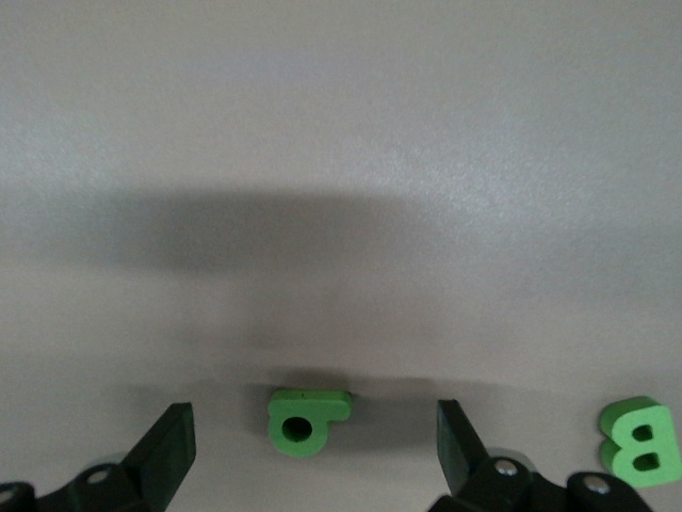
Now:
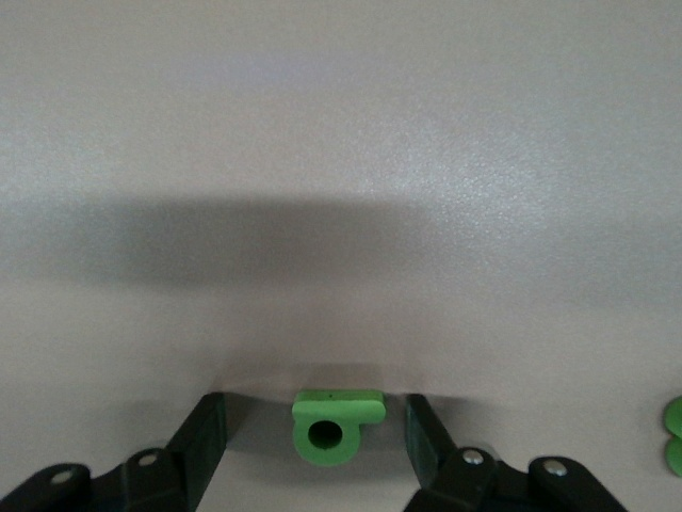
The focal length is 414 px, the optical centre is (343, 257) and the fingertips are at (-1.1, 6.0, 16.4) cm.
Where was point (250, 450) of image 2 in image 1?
[234, 429]
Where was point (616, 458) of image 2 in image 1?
[556, 456]
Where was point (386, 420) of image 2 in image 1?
[352, 418]
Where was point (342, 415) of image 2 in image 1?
[312, 413]
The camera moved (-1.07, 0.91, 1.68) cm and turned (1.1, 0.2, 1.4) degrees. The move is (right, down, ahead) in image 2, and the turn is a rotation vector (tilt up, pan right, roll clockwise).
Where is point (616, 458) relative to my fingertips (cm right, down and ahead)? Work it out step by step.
Match in image 1: (556, 456)
Lens distortion: small
Without the rotation = (556, 456) rotated by (-1.1, -0.2, -1.4) degrees = (561, 460)
Disparity in x = 561 - 616 = -55 px
Pixels from centre = 561 - 343 = 218 px
Depth = (focal length * move right - pixels from centre * move ahead) / disparity = (414 * (-1.07) - 218 * 1.68) / (-55) = (-442.98 - 366.24) / (-55) = -809.22 / (-55) = 14.7 cm
Right of the camera = (x - centre x) * depth / focal length = (616 - 343) * 14.7 / 414 = 9.7 cm
Down from the camera = (y - centre y) * depth / focal length = (458 - 257) * 14.7 / 414 = 7.1 cm
Offset = (right, down, depth) - fingertips = (9.7, 7.1, 14.7) - (-1.1, 6.0, 16.4) = (10.8, 1.1, -1.7) cm
If I closed now, would that point be between the fingertips? no
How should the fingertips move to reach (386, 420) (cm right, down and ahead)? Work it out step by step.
Match in image 1: (352, 418)
Lens distortion: small
Without the rotation = (352, 418) rotated by (-1.1, -0.2, -1.4) degrees = (355, 427)
Disparity in x = 355 - 386 = -31 px
Pixels from centre = 355 - 343 = 12 px
Depth = (focal length * move right - pixels from centre * move ahead) / disparity = (414 * (-1.07) - 12 * 1.68) / (-31) = (-442.98 - 20.16) / (-31) = -463.14 / (-31) = 14.9 cm
Right of the camera = (x - centre x) * depth / focal length = (386 - 343) * 14.9 / 414 = 1.5 cm
Down from the camera = (y - centre y) * depth / focal length = (420 - 257) * 14.9 / 414 = 5.9 cm
Offset = (right, down, depth) - fingertips = (1.5, 5.9, 14.9) - (-1.1, 6.0, 16.4) = (2.6, -0.1, -1.5) cm
If I closed now, would that point be between the fingertips? maybe
